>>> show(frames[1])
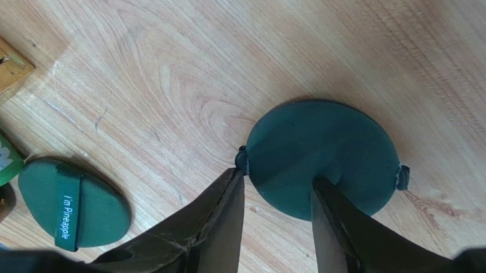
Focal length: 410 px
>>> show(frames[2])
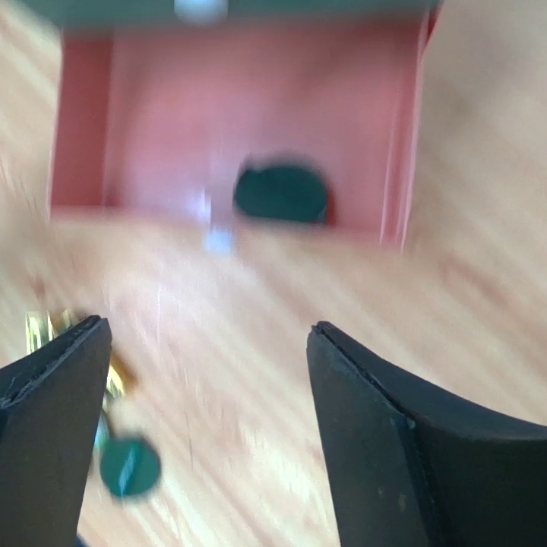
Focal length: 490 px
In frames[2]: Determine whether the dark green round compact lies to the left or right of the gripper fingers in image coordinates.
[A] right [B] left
B
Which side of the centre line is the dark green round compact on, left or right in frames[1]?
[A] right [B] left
A
